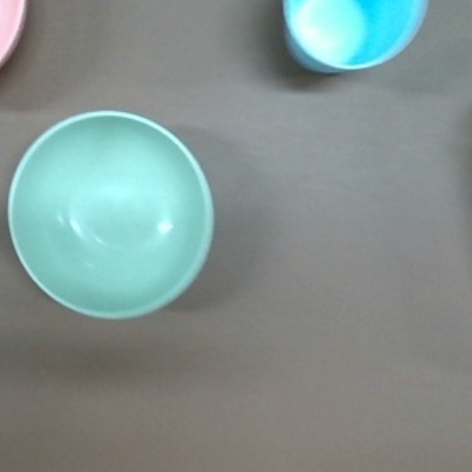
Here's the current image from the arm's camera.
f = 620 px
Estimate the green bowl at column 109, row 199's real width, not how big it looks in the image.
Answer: 5 inches
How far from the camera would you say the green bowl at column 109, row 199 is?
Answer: 18 inches
